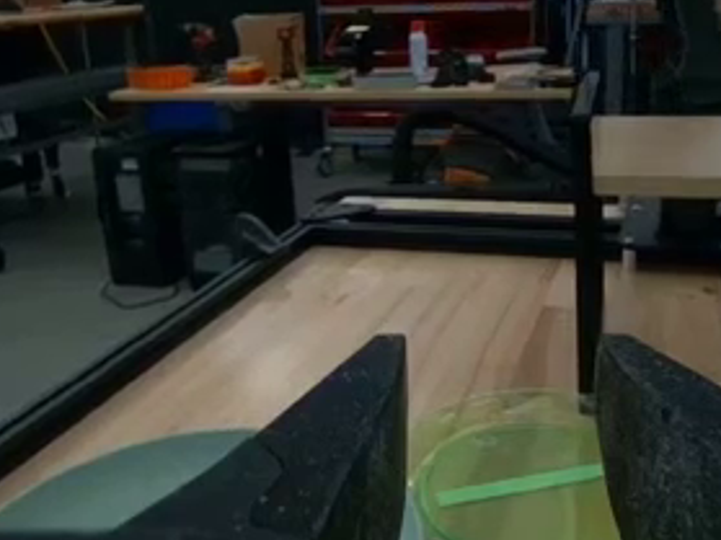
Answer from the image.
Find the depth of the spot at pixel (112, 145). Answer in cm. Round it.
About 321 centimeters from the camera.
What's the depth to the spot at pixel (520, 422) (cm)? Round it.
49 centimeters.
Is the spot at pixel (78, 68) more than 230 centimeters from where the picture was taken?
yes
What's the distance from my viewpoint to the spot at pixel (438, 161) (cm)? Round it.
Looks like 270 centimeters.
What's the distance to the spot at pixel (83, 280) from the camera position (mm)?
Roughly 3376 millimeters.
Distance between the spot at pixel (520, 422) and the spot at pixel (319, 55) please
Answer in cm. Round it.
About 342 centimeters, straight-line.
